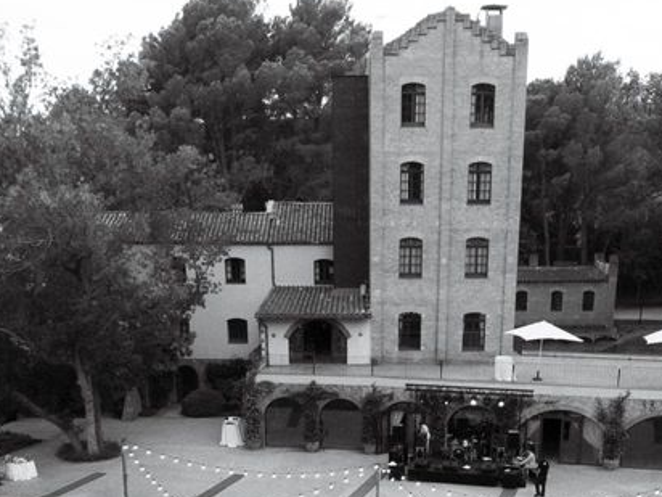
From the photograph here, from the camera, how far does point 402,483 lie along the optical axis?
28.0 metres

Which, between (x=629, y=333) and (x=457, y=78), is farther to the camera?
(x=629, y=333)

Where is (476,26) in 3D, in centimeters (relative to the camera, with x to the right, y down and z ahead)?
(625, -955, 3094)

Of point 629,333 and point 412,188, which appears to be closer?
point 412,188

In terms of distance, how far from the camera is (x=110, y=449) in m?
32.5

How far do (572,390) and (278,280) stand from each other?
52.0 ft

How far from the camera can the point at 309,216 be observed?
38.9m

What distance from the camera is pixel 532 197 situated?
52453mm

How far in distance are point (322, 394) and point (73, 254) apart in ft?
37.1

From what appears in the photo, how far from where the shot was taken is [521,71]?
31.0 meters

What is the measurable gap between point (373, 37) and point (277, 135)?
2381cm

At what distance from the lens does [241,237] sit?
126 ft

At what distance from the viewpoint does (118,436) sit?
3457 centimetres

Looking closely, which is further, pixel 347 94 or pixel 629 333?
pixel 629 333

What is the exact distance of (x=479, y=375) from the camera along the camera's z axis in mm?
31756

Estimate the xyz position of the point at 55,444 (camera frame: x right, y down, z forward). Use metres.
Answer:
(-12.28, 8.72, 34.31)

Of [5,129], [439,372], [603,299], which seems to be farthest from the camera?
[603,299]

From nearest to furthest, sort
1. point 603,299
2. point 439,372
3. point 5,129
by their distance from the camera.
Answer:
point 5,129, point 439,372, point 603,299

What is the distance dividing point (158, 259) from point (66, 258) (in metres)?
3.39

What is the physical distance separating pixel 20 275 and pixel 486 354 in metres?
19.8

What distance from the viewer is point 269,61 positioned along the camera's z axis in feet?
167

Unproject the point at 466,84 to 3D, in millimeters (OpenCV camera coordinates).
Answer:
(5888, -7114, 31344)

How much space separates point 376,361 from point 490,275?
6538mm
